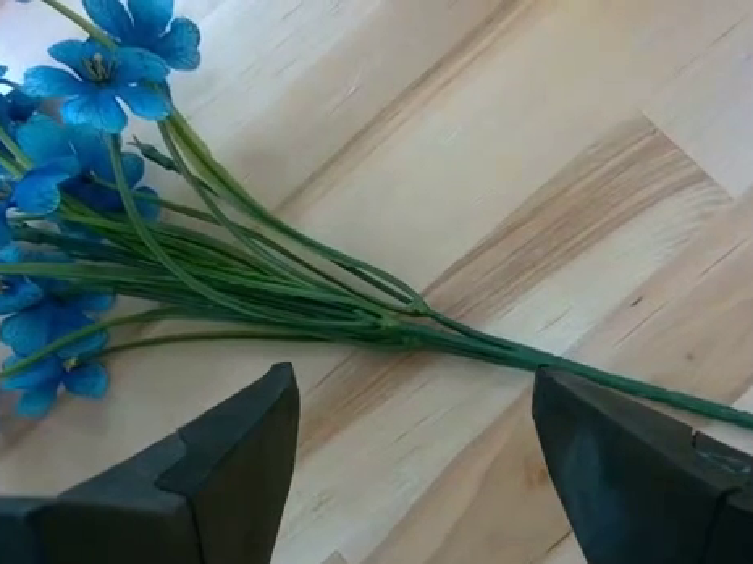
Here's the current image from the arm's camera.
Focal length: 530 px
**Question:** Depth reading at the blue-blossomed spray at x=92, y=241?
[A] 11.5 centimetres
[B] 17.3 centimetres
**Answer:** B

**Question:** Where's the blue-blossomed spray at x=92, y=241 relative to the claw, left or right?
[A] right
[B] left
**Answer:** B

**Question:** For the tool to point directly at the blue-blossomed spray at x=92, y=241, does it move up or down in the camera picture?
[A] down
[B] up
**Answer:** B

